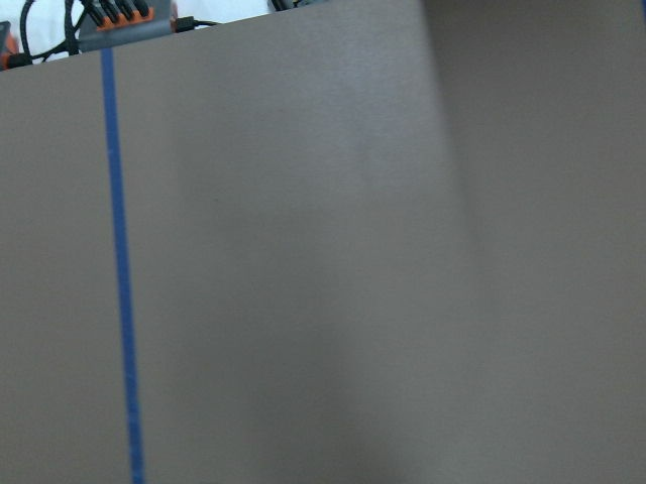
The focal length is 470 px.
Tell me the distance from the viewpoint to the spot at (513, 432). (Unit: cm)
31.0
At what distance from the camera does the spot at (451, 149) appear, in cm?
33.5
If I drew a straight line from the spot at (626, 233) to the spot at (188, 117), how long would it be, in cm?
32.4
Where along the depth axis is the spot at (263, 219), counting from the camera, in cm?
34.2
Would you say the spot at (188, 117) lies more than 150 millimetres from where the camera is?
yep
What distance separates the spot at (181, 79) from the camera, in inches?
14.2
